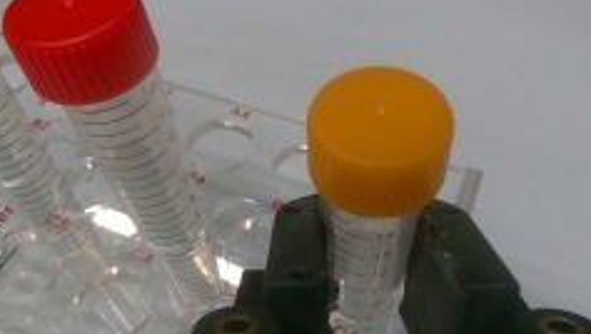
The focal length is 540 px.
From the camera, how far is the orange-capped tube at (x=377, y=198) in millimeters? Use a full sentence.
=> Measured from the camera, the orange-capped tube at (x=377, y=198) is 62 mm away.
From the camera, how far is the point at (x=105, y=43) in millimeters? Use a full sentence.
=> Measured from the camera, the point at (x=105, y=43) is 79 mm away.
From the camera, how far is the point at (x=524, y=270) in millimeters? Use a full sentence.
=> Measured from the camera, the point at (x=524, y=270) is 192 mm away.
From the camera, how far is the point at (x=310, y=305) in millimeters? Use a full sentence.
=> Measured from the camera, the point at (x=310, y=305) is 75 mm away.
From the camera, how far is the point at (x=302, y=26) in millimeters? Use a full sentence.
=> Measured from the camera, the point at (x=302, y=26) is 285 mm away.
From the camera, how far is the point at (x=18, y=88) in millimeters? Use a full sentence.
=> Measured from the camera, the point at (x=18, y=88) is 162 mm away.
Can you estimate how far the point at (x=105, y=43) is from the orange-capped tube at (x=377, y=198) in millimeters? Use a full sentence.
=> Taking depth into account, the orange-capped tube at (x=377, y=198) and the point at (x=105, y=43) are 45 mm apart.
